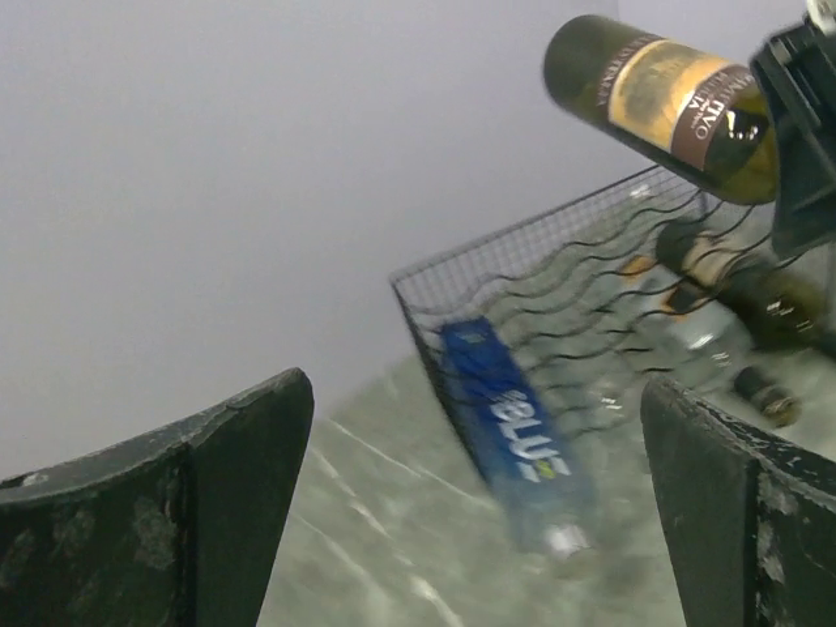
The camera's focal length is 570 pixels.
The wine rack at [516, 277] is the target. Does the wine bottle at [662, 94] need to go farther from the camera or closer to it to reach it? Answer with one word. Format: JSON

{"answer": "farther"}

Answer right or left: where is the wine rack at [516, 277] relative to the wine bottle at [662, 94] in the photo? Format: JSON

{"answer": "left"}

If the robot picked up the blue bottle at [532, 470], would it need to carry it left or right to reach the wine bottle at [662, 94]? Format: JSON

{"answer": "right"}

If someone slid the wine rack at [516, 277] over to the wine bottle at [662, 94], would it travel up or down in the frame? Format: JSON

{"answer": "up"}

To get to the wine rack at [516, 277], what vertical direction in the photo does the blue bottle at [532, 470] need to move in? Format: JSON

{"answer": "up"}

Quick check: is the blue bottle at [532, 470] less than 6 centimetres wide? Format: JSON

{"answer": false}

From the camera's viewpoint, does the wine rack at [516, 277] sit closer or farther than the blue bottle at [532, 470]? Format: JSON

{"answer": "farther"}

